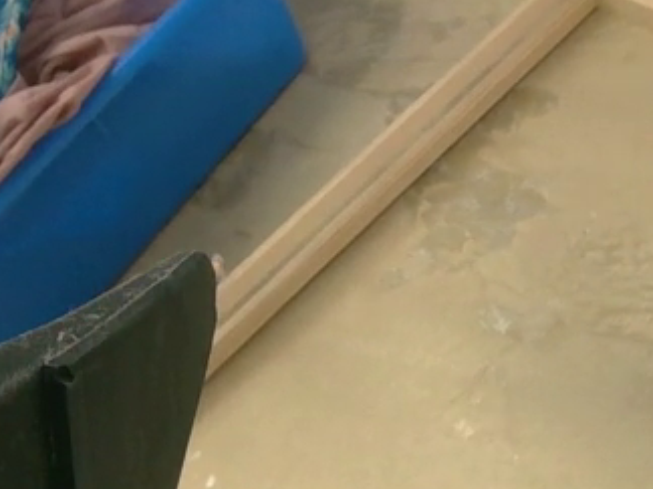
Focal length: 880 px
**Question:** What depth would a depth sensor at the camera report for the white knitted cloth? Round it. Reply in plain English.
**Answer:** This image doesn't seem to have a white knitted cloth in it.

**Question:** Find a pink cloth. Give the pixel, then the depth in cm.
**Answer:** (81, 1), 63 cm

**Question:** How far is the point at (230, 226) from where the picture was taken? Round it. Reply in plain English.
**Answer:** About 63 cm.

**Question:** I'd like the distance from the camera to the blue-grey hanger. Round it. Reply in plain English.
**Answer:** I'd need a view that shows the blue-grey hanger, and this one doesn't.

